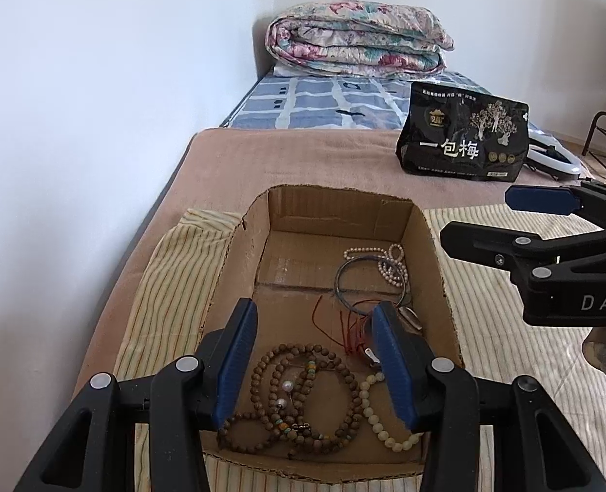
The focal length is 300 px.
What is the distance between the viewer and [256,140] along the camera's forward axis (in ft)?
1.79

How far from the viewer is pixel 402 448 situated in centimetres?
17.8

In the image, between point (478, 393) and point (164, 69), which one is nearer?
point (478, 393)

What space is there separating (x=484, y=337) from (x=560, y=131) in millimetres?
2293

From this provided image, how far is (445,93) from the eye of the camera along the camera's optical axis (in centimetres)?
39.1

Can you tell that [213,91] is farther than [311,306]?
Yes

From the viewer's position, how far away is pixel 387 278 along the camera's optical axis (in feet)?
0.97

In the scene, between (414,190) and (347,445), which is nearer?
(347,445)

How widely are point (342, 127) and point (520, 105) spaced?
1.246 ft

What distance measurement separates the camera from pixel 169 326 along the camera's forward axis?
0.873 ft

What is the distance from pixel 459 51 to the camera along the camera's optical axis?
4.154 feet

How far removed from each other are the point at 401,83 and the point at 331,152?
28.56 inches

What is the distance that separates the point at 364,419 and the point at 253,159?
43.0 cm

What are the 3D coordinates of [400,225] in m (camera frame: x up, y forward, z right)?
(0.022, 0.321, 0.108)

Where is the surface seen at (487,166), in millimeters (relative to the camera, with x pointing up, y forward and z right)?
(132, 432, 314)

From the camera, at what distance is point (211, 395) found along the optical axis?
0.07 m

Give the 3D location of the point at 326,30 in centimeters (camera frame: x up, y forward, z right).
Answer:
(79.9, 91.2, 8.3)

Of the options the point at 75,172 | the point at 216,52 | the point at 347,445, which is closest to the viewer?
the point at 347,445

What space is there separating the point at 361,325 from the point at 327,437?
104mm

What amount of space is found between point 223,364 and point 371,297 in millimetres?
223

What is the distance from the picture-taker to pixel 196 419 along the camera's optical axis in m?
0.07

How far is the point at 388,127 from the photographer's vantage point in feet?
2.06

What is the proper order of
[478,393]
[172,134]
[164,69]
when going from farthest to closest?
[172,134] > [164,69] > [478,393]
